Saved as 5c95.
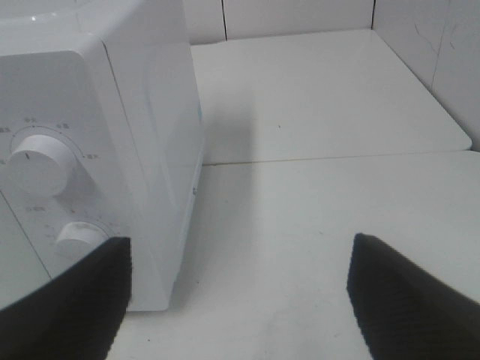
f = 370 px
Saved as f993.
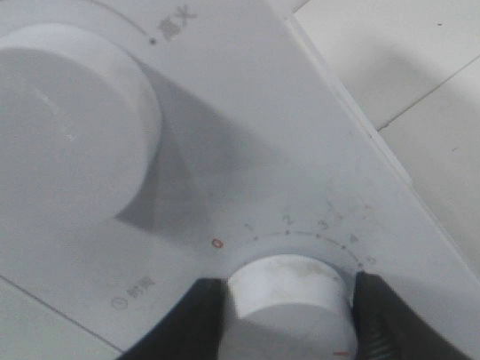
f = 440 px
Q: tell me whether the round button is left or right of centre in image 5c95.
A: Left
